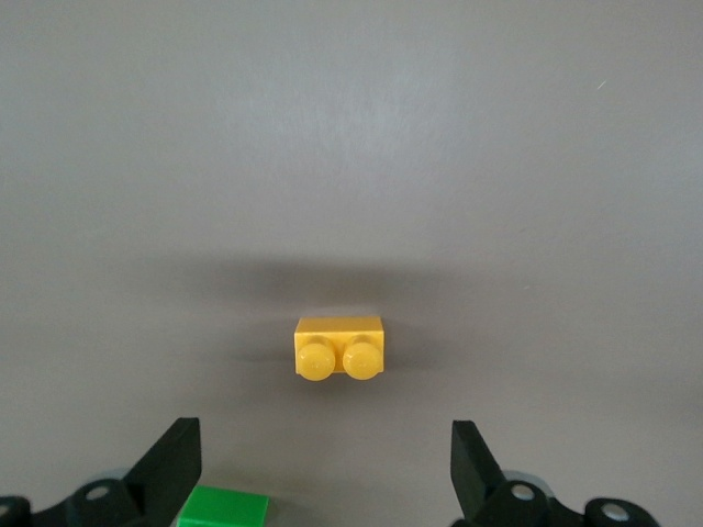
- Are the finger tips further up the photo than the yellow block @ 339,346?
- No.
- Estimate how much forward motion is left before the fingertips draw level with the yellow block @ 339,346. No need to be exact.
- Something like 5 in.
